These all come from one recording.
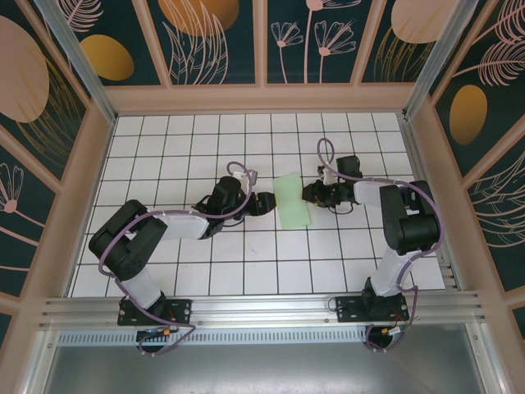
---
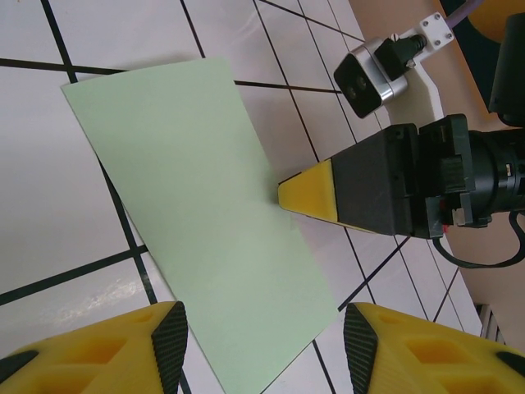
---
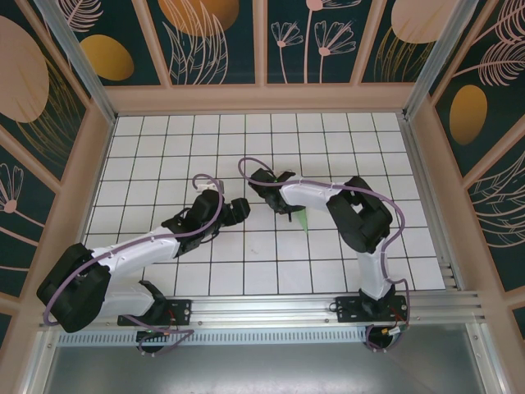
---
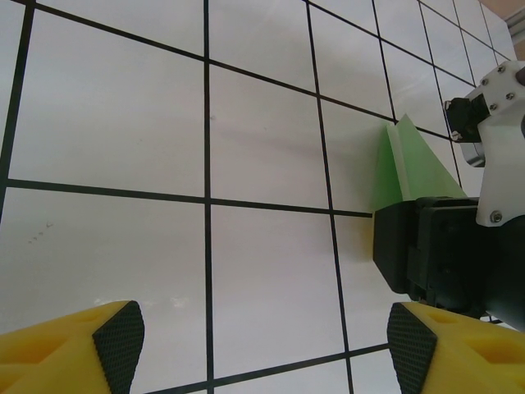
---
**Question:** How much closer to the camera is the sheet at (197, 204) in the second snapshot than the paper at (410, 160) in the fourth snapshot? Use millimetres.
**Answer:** 110 millimeters

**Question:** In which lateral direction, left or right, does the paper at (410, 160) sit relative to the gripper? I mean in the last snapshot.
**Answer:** right

